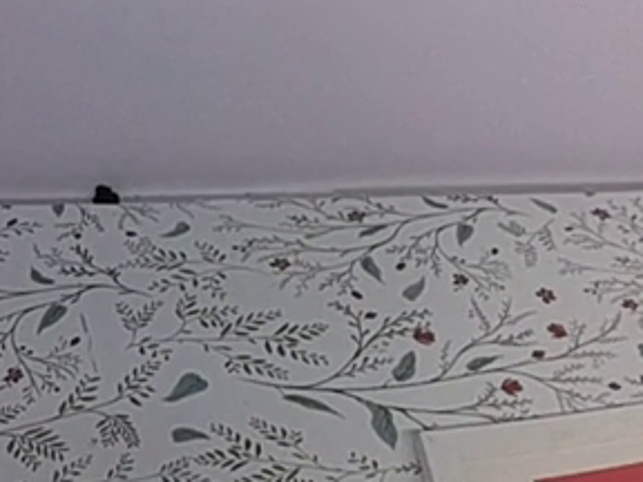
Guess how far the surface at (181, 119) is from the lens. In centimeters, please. Roughly 62.8 centimeters.
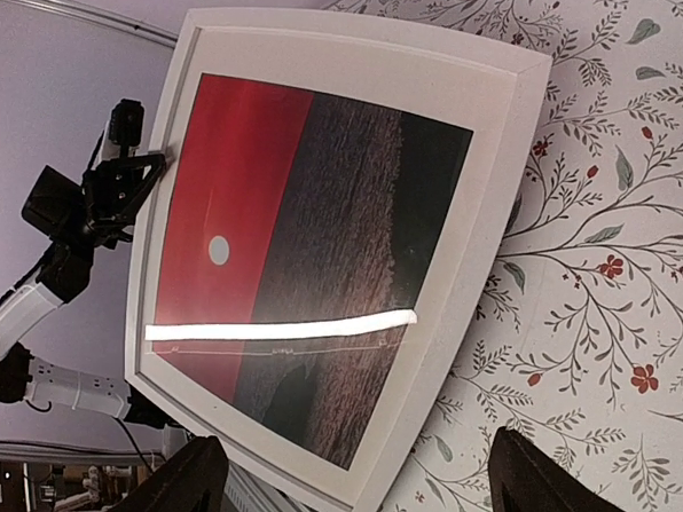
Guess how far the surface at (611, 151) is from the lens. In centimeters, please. Roughly 21.9 centimeters.
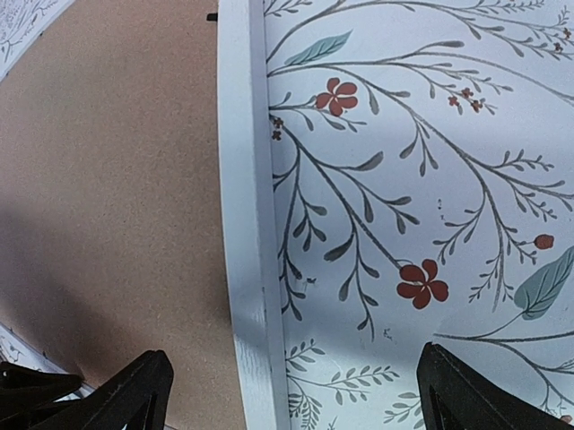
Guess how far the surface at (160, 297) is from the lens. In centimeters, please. Roughly 13.5 centimeters.
